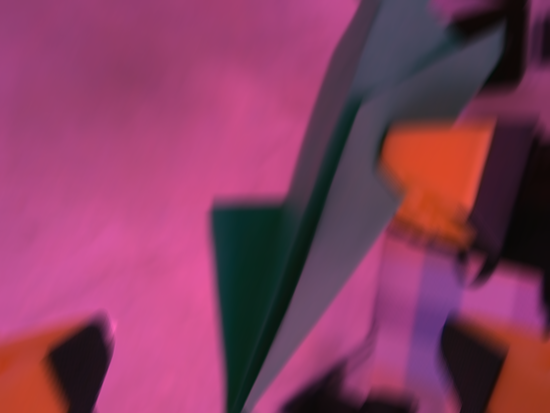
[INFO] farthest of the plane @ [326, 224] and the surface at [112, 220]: the surface at [112, 220]
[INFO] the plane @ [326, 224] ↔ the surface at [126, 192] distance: 0.15 meters
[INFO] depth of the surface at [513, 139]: 0.13 meters
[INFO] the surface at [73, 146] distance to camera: 0.19 meters
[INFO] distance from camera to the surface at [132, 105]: 0.22 meters
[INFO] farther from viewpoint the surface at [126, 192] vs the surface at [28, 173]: the surface at [126, 192]
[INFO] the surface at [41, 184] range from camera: 0.18 meters
